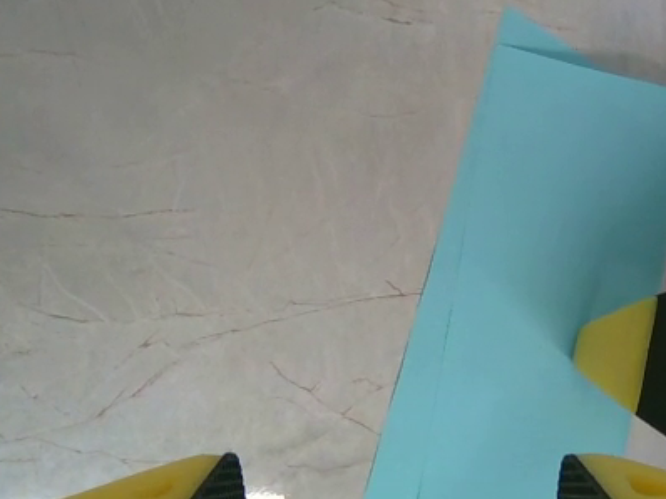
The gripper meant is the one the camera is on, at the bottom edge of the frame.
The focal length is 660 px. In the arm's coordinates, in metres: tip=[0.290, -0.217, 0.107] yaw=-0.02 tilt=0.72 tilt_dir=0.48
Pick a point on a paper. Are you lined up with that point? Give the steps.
Paper: pixel (576, 174)
Spot straight below the gripper: (176, 345)
Error right in the image ≈ 0.147 m
Error up in the image ≈ 0.038 m
Image right, in the arm's axes = (cos(yaw), sin(yaw)) = (cos(-0.02), sin(-0.02)) = (1.000, -0.020)
Image up, in the arm's axes = (-sin(yaw), cos(yaw)) = (0.020, 1.000)
Move = error right × image right + error up × image up = 0.147 × (1.000, -0.020) + 0.038 × (0.020, 1.000) = (0.148, 0.035) m
New position = tip + move = (0.290, -0.217) + (0.148, 0.035) = (0.438, -0.182) m
Distance to move = √(0.148² + 0.035²) = 0.152 m
Lined up (within 0.02 m)? 0.152 ≥ 0.02, so no
